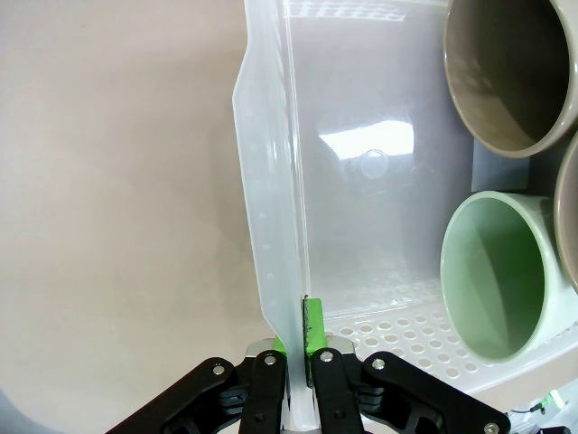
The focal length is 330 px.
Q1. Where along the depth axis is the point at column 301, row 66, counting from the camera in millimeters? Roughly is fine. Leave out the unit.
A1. 171

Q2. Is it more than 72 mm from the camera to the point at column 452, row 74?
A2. Yes.

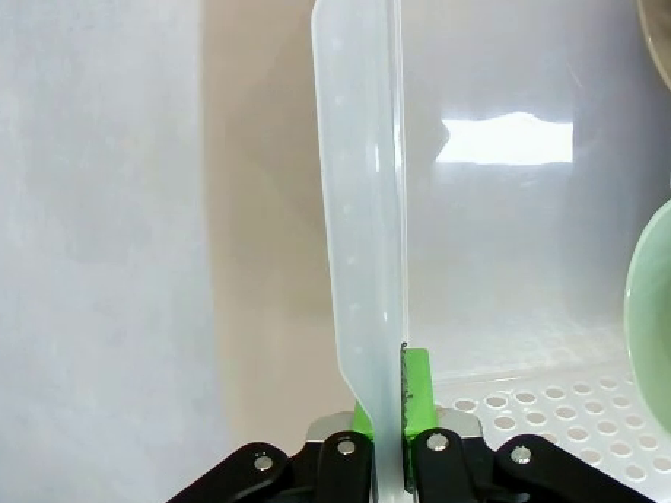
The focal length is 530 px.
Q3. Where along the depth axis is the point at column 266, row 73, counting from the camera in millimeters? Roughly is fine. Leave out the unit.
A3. 194

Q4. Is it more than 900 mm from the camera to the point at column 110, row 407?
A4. Yes.

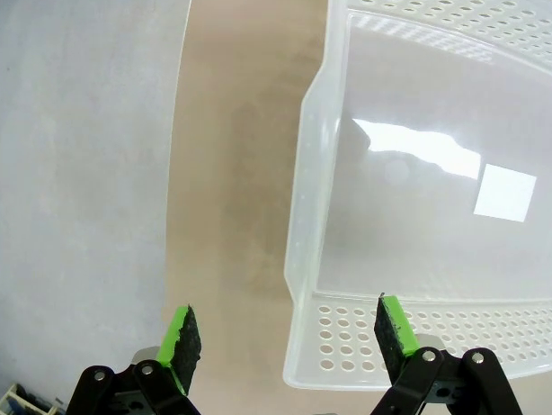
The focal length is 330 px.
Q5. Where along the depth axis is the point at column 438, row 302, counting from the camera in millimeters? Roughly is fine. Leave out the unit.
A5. 221

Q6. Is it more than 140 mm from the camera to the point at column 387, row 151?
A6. Yes.

